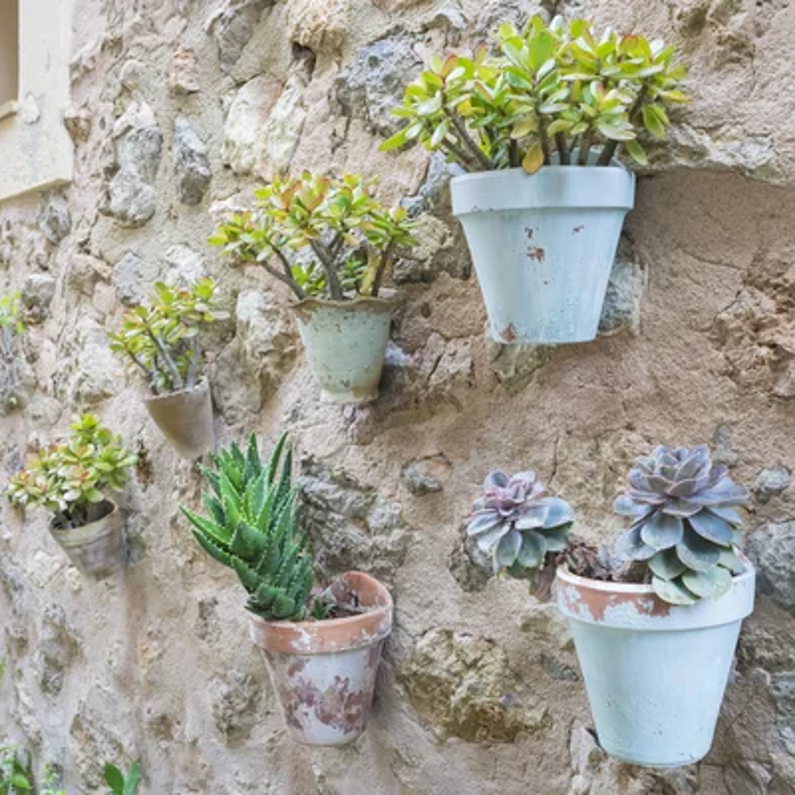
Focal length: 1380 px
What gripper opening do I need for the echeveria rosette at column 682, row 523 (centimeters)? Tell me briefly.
The echeveria rosette at column 682, row 523 is roughly 11.5cm across.
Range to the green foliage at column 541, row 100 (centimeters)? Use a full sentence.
The green foliage at column 541, row 100 appears at a camera distance of 125.8cm.
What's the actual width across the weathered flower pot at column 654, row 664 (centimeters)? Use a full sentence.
The weathered flower pot at column 654, row 664 has a width of 16.8cm.
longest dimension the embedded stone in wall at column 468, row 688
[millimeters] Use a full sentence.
The physical length of the embedded stone in wall at column 468, row 688 comes to roughly 168mm.
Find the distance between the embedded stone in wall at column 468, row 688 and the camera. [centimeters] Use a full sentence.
From the viewpoint of this photo, the embedded stone in wall at column 468, row 688 is 156.0cm away.
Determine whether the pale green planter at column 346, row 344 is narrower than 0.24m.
yes
